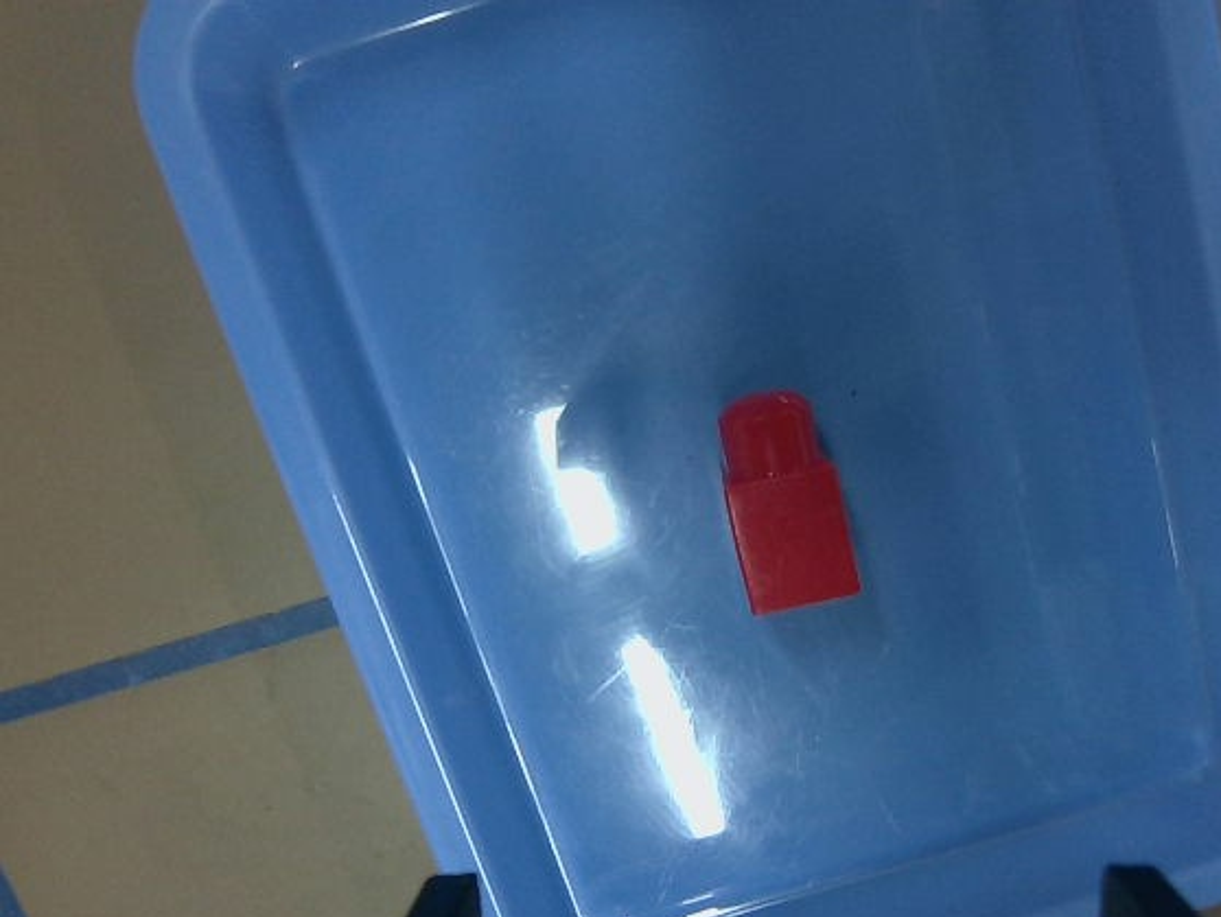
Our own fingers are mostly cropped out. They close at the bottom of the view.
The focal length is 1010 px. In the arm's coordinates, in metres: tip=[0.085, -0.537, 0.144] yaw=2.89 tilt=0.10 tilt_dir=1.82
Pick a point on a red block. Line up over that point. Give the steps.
Red block: at (780, 480)
Spot straight below the gripper: (726, 617)
Offset right in the image ≈ 0.014 m
Offset up in the image ≈ 0.047 m
Image right, in the arm's axes = (cos(yaw), sin(yaw)) = (cos(2.89), sin(2.89)) = (-0.969, 0.249)
Image up, in the arm's axes = (-sin(yaw), cos(yaw)) = (-0.249, -0.969)
Move = offset right * image right + offset up * image up = 0.014 * (-0.969, 0.249) + 0.047 * (-0.249, -0.969) = (-0.025, -0.042) m
Goal = tip + move = (0.085, -0.537) + (-0.025, -0.042) = (0.060, -0.579) m
Distance to move = sqrt((-0.025)^2 + (-0.042)^2) = 0.049 m
Lined up already (within 0.02 m)? 0.049 >= 0.02, so no
